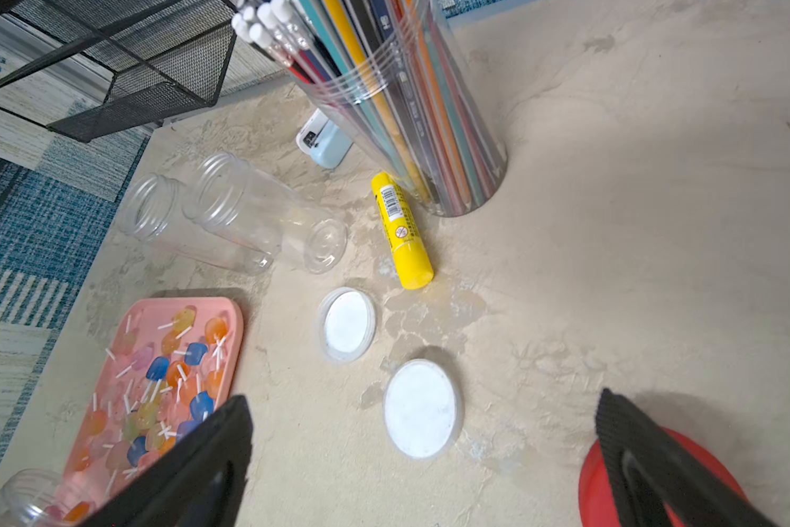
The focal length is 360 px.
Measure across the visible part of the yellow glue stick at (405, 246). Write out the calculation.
Real span: about 9.9 cm
Edge pixels: (378, 174), (421, 287)
Span in pixels = sqrt((421 - 378)^2 + (287 - 174)^2) = 121 px
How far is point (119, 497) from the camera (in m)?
0.065
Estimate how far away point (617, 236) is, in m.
0.226
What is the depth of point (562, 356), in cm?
21.6
